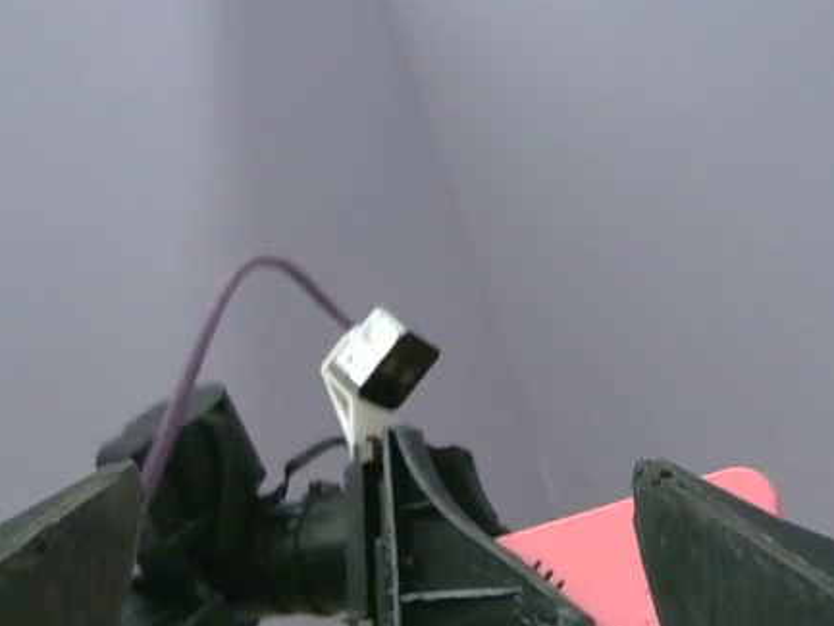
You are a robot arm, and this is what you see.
How far apart are the fingertips and the pink power strip?
(1) 0.234 m (2) 1.068 m (3) 0.110 m (4) 0.500 m

(1) 0.234 m

